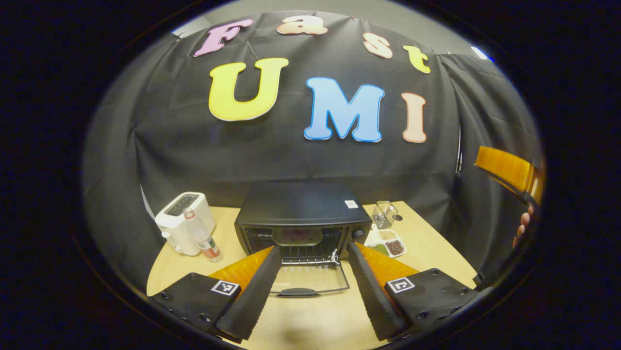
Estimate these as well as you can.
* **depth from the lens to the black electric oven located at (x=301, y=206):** 40 centimeters
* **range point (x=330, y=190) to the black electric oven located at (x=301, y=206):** 15 centimeters
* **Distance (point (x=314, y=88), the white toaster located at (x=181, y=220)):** 70 centimeters
